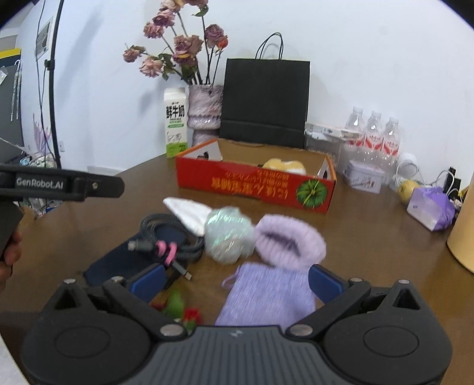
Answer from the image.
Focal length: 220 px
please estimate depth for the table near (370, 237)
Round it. Roughly 13 inches
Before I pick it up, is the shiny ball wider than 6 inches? Nope
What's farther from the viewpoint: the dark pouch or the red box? The red box
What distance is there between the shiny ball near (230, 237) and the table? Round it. Roughly 10 inches
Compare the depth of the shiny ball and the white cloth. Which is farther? The white cloth
